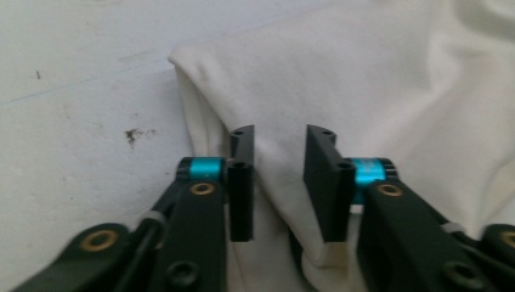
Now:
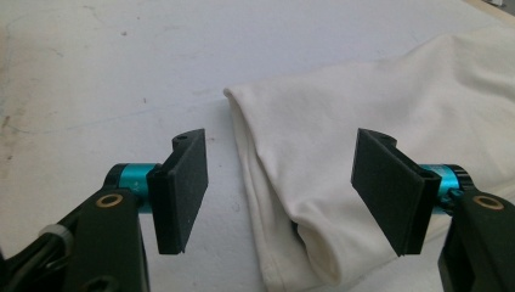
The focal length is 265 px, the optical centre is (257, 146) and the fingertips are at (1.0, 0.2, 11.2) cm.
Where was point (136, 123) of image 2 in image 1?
[25, 114]
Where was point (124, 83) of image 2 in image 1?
[0, 46]
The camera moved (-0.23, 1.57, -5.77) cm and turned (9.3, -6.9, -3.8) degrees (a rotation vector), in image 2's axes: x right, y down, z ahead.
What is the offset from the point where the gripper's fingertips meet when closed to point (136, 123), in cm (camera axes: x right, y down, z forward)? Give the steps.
In image 1: (25, 114)
Lens distortion: small
Corrected for the turn = (25, 114) rotated by (-9.3, 6.9, 3.8) degrees = (79, 145)
Parallax in x = 79 - 136 = -57 px
Pixels from centre = 79 - 257 = -178 px
Depth = (focal length * move right - pixels from centre * move ahead) / parallax = (265 * (-0.23) - (-178) * (-5.77)) / (-57) = (-60.95 - 1027.06) / (-57) = -1088.01 / (-57) = 19.1 cm
Right of the camera = (x - centre x) * depth / focal length = (136 - 257) * 19.1 / 265 = -8.7 cm
Down from the camera = (y - centre y) * depth / focal length = (123 - 146) * 19.1 / 265 = -1.7 cm
Offset = (right, down, depth) - fingertips = (-8.7, -1.7, 19.1) - (1.0, 0.2, 11.2) = (-9.7, -1.9, 7.9) cm
Would closing now pinch that exact spot? no
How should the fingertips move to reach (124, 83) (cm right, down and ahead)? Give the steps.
In image 1: (0, 46)
Lens distortion: small
Corrected for the turn = (0, 46) rotated by (-9.3, 6.9, 3.8) degrees = (70, 86)
Parallax in x = 70 - 124 = -54 px
Pixels from centre = 70 - 257 = -187 px
Depth = (focal length * move right - pixels from centre * move ahead) / parallax = (265 * (-0.23) - (-187) * (-5.77)) / (-54) = (-60.95 - 1078.99) / (-54) = -1139.94 / (-54) = 21.1 cm
Right of the camera = (x - centre x) * depth / focal length = (124 - 257) * 21.1 / 265 = -10.6 cm
Down from the camera = (y - centre y) * depth / focal length = (83 - 146) * 21.1 / 265 = -5.0 cm
Offset = (right, down, depth) - fingertips = (-10.6, -5.0, 21.1) - (1.0, 0.2, 11.2) = (-11.6, -5.2, 9.9) cm
Would closing now pinch that exact spot? no
